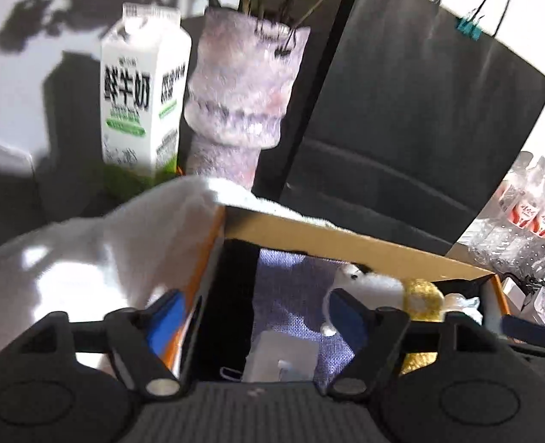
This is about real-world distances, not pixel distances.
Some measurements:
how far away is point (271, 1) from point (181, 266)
32.7 centimeters
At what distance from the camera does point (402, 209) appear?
37.5 centimeters
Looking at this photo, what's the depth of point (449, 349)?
7.0 centimeters
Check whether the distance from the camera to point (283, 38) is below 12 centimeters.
no
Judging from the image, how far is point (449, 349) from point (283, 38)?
29.1 centimeters
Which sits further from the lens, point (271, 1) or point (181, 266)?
point (271, 1)
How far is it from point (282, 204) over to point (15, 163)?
67.9 centimeters
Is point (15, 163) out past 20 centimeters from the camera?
yes
